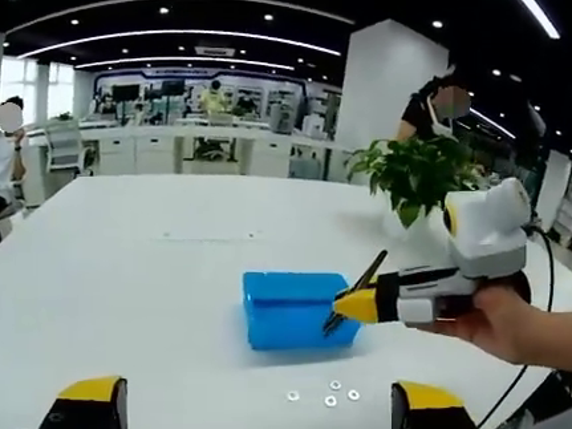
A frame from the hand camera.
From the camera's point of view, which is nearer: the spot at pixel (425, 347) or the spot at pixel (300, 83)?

The spot at pixel (425, 347) is nearer.

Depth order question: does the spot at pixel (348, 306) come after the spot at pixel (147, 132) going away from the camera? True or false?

false

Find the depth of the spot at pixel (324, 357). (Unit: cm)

Roughly 35.1 cm.

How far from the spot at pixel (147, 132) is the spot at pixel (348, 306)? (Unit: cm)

It's about 261.1 cm.

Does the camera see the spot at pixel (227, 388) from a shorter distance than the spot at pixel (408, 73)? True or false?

true

